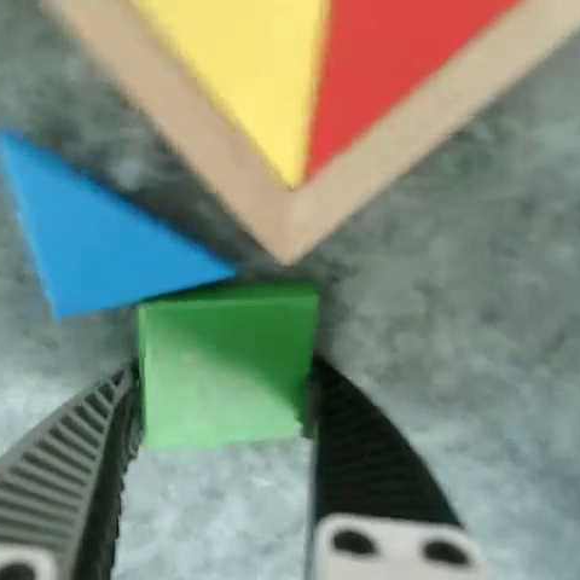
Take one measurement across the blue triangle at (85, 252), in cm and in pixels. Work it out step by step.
Physical span ≈ 2.4 cm
Endpoints: (53, 307), (119, 197)
Span in the image = √((119 − 53)² + (307 − 197)²) = 128 px
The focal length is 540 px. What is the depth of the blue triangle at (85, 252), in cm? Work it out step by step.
Distance from the camera = focal length × physical span ÷ span in the image = 540 × 2.4 ÷ 128 = 10.1 cm
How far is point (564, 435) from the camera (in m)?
0.136
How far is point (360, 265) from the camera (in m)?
0.113
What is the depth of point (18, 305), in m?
0.110
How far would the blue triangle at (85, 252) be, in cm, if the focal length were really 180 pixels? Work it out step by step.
Distance from the camera = focal length × physical span ÷ span in the image = 180 × 2.4 ÷ 128 = 3.4 cm
